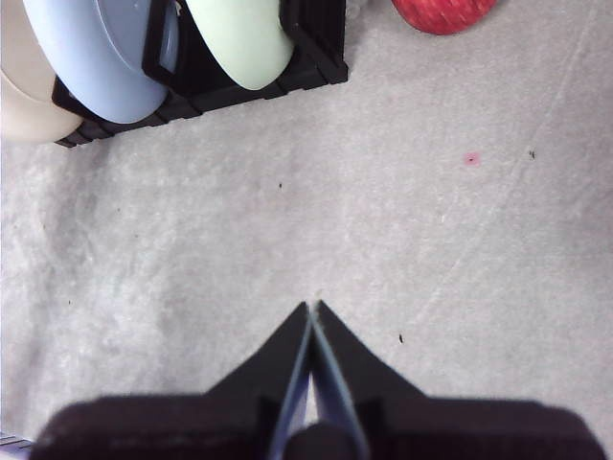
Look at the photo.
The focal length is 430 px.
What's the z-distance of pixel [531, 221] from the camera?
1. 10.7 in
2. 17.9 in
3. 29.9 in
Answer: 1
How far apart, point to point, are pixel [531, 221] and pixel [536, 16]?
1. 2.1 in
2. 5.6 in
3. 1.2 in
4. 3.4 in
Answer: 2
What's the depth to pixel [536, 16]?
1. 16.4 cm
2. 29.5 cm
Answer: 2
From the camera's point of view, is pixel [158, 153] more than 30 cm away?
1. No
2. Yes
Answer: 2
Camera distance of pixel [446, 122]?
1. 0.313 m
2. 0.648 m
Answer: 1
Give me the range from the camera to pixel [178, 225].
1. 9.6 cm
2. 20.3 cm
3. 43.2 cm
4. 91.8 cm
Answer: 3
